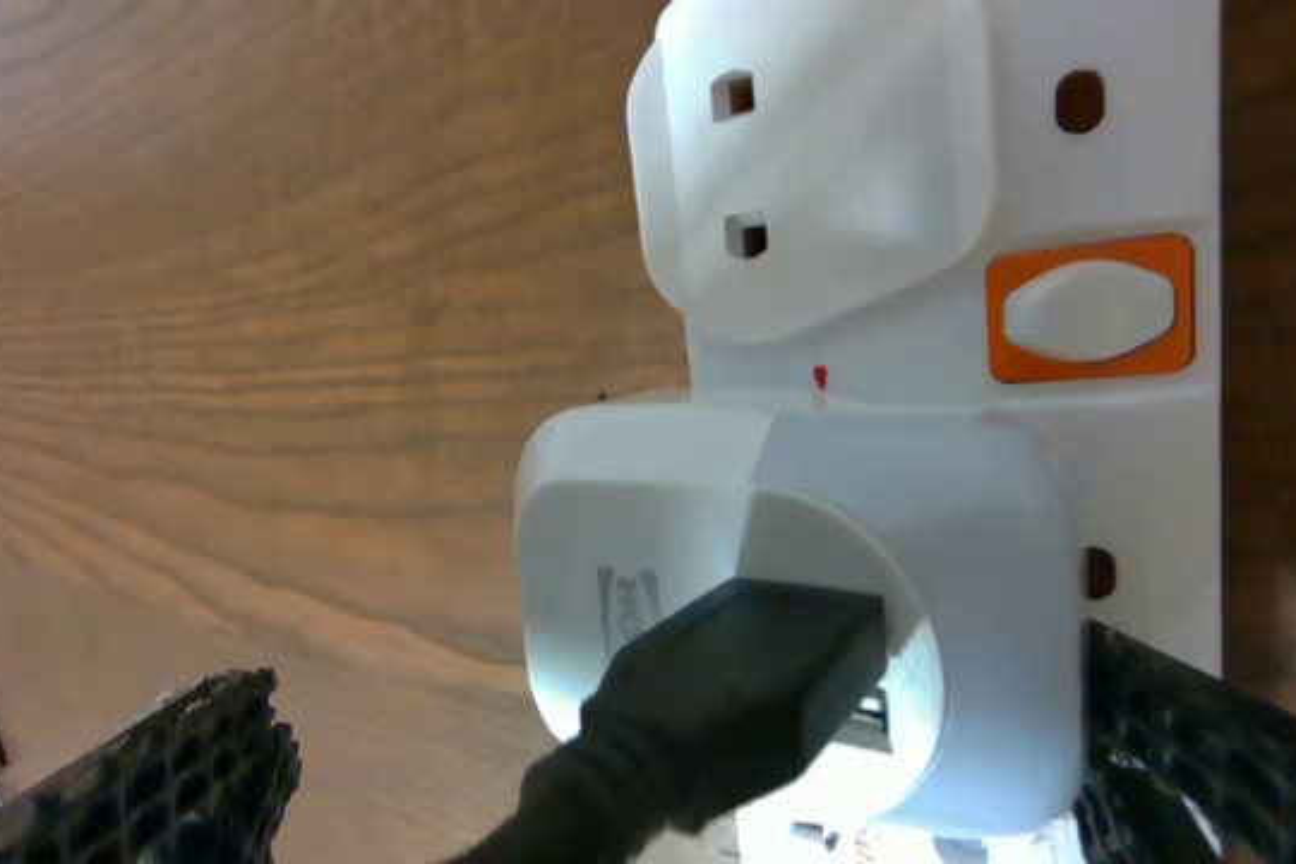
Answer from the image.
**Question:** Grasp planning: width of the orange switch?
**Answer:** 0.6 inches

**Question:** Measure the straight-line distance from the white adapter at x=1002, y=589 to the orange switch at x=1093, y=308.
(1) 0.7 inches
(2) 1.5 inches
**Answer:** (2)

